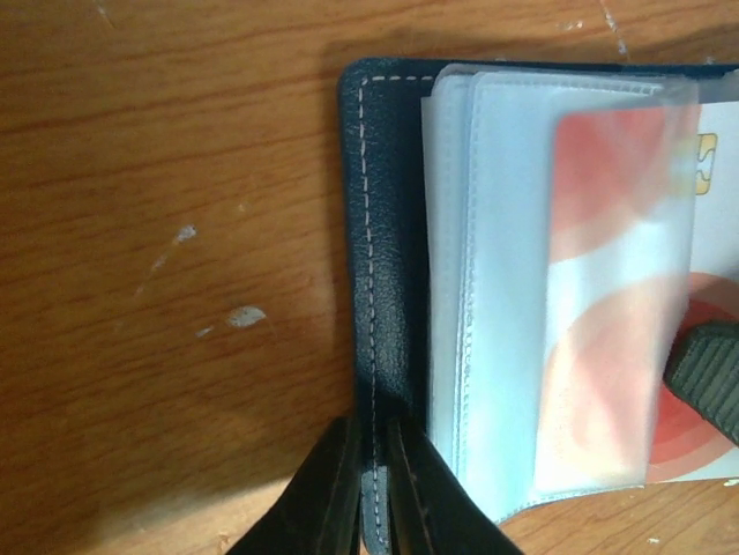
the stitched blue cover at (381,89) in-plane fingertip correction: right: 0.1 centimetres, up: 6.8 centimetres
